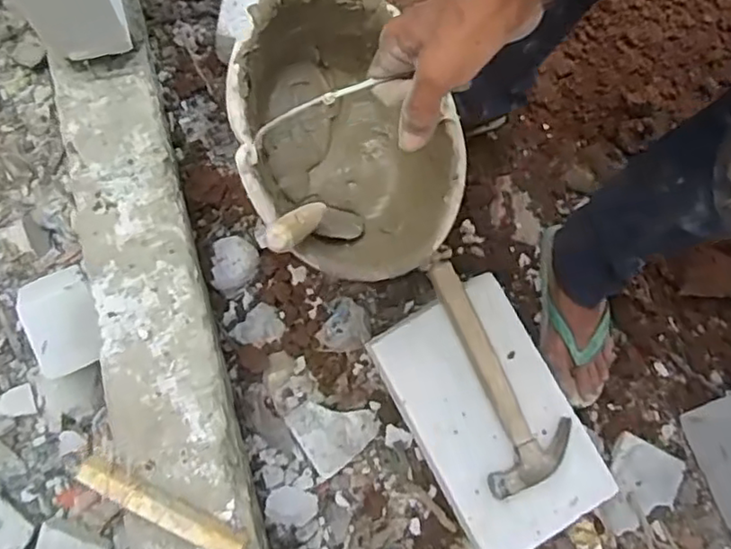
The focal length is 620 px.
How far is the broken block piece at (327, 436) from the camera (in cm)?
88.1
